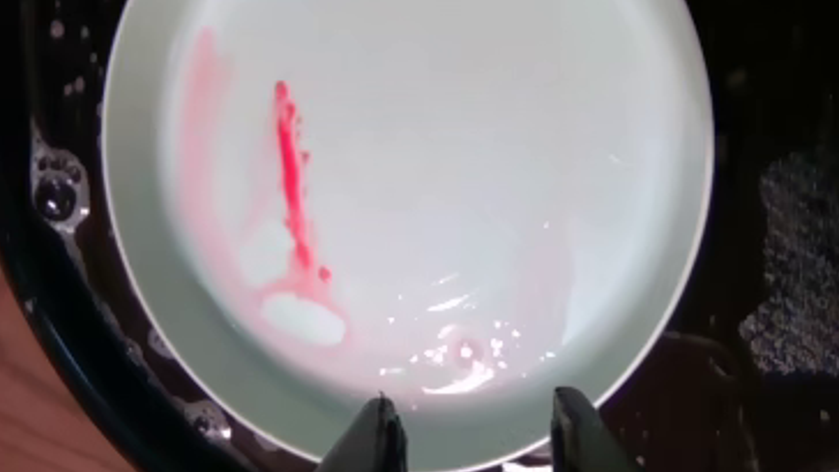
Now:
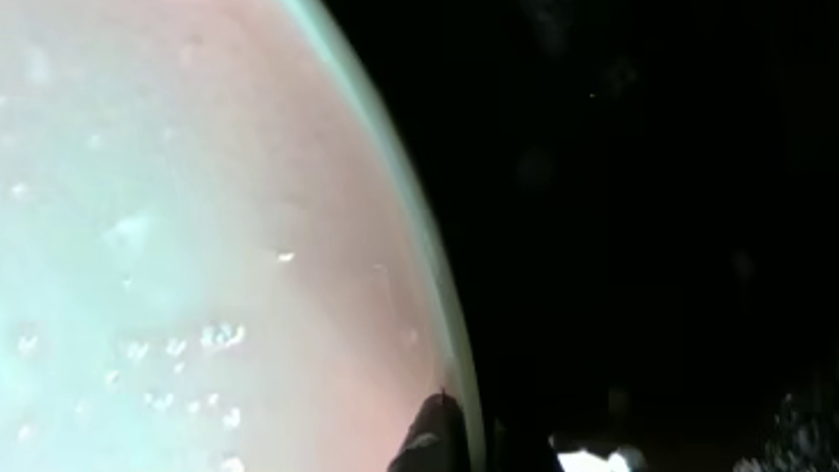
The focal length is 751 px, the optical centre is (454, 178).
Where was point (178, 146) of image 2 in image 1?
[497, 4]
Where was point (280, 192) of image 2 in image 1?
[550, 24]
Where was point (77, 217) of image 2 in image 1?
[435, 46]
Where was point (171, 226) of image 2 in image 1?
[488, 46]
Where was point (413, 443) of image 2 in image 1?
on the gripper
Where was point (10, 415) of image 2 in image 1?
[376, 165]
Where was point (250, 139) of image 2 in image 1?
out of view
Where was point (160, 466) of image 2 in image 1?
[464, 184]
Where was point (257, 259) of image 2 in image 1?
[534, 60]
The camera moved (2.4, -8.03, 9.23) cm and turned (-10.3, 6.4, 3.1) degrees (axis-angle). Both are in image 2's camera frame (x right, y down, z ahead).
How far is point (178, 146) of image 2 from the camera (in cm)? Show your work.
In image 1: (497, 4)
Lens distortion: small
Without the rotation = (497, 4) rotated by (10.3, -6.4, -3.1) degrees = (399, -146)
Parallax in y = -146 - 146 = -292 px
Pixels from centre = -146 - 178 = -324 px
Depth = (focal length · move down - pixels from centre · move ahead) / parallax = (751 · (-8.03) - (-324) · 9.23) / (-292) = (-6030.53 - (-2990.52)) / (-292) = -3040.01 / (-292) = 10.4 cm
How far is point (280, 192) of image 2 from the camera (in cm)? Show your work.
In image 1: (550, 24)
Lens distortion: small
Without the rotation = (550, 24) rotated by (10.3, -6.4, -3.1) degrees = (456, -125)
Parallax in y = -125 - 192 = -317 px
Pixels from centre = -125 - 178 = -303 px
Depth = (focal length · move down - pixels from centre · move ahead) / parallax = (751 · (-8.03) - (-303) · 9.23) / (-317) = (-6030.53 - (-2796.69)) / (-317) = -3233.84 / (-317) = 10.2 cm
